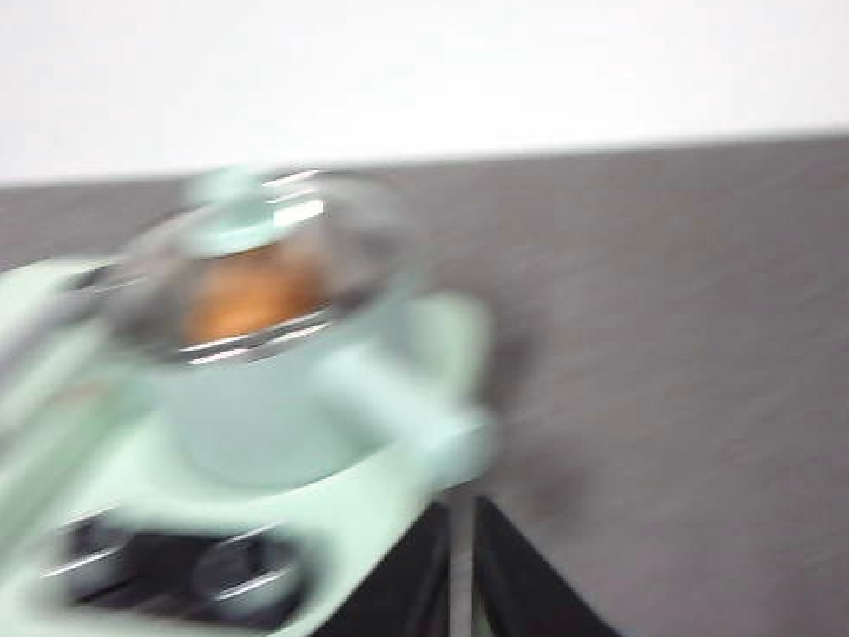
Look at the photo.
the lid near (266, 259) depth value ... 38.2 cm.
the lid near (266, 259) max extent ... 15.0 cm.
